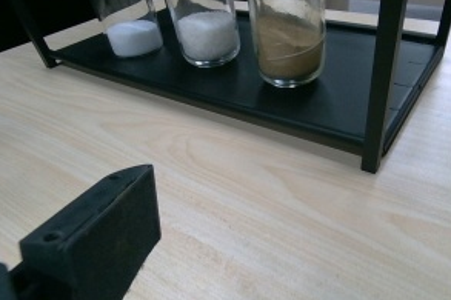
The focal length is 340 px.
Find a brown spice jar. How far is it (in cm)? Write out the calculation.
Pixel: (285, 30)
Edges: (251, 29), (325, 27)
Size in the image = √((325 − 251)² + (29 − 27)²) = 74 px
Physical size ≈ 5.8 cm
Depth = focal length × physical size / size in the image = 340 × 5.8 / 74 = 26.6 cm
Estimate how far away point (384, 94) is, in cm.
17.9
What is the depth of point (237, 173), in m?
0.23
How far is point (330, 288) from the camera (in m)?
0.16
